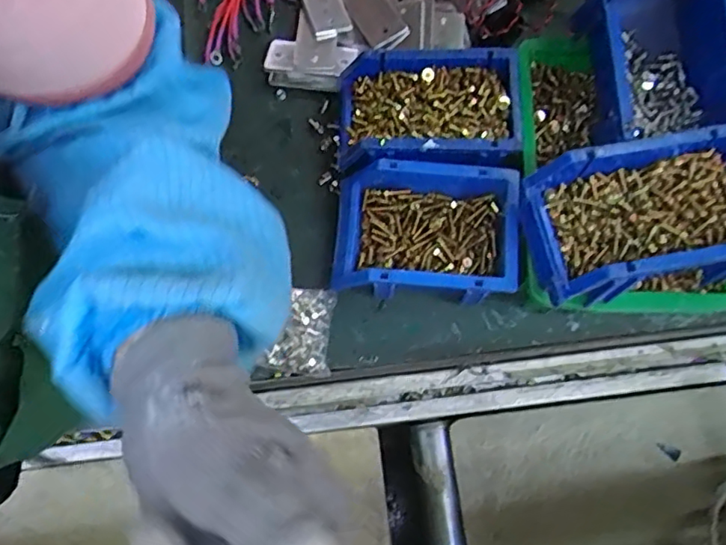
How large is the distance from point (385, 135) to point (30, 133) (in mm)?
323

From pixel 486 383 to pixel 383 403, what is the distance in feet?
0.318

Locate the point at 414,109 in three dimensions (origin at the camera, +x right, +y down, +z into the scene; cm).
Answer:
(4.7, -14.8, 53.9)

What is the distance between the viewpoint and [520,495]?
0.512 meters

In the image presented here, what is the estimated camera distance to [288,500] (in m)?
0.193

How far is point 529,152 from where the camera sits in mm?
509

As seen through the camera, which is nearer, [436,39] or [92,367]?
[92,367]

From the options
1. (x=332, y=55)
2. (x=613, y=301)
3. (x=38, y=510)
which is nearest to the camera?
(x=613, y=301)

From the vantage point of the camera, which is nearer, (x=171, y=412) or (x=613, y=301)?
(x=171, y=412)

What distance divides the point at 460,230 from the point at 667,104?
21.2 cm

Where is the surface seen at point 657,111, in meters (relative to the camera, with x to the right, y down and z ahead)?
(0.258, -0.141, 0.519)

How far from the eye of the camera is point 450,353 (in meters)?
0.531

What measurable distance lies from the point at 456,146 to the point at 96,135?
31.1 cm

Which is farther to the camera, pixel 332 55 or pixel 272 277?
pixel 332 55

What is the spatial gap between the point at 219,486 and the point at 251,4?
1.856 feet

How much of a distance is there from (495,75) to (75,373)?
42.7 cm

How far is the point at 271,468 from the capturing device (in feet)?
0.643

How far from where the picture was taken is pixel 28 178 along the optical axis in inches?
10.98

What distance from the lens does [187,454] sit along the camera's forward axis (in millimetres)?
200

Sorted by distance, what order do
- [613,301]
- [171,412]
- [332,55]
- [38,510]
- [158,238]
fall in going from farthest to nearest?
[332,55], [38,510], [613,301], [158,238], [171,412]

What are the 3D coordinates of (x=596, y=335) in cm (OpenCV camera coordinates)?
(21.3, 5.8, 54.0)

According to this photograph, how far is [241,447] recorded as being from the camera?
198mm

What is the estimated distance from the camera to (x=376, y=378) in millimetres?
536
